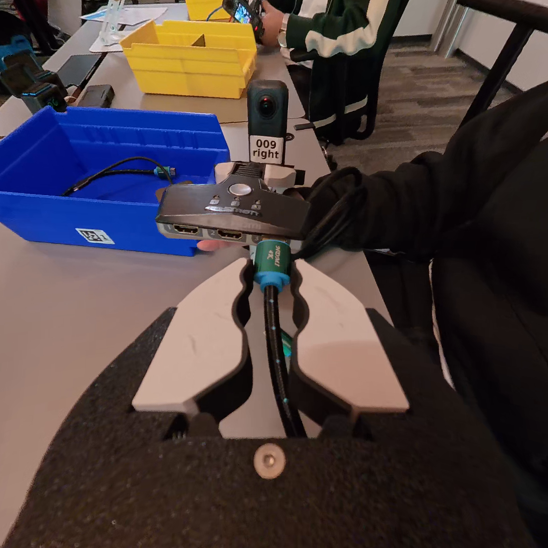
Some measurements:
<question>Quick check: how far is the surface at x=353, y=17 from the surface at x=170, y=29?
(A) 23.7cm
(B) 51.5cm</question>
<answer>B</answer>
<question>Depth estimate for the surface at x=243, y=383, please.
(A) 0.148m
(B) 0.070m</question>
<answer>B</answer>
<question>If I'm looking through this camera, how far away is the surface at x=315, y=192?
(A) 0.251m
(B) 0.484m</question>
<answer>A</answer>
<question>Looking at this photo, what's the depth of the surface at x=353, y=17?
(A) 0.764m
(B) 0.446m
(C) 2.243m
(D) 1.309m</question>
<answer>A</answer>
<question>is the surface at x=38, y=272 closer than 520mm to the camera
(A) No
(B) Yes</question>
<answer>B</answer>
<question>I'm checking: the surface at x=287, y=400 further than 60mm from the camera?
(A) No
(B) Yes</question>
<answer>B</answer>
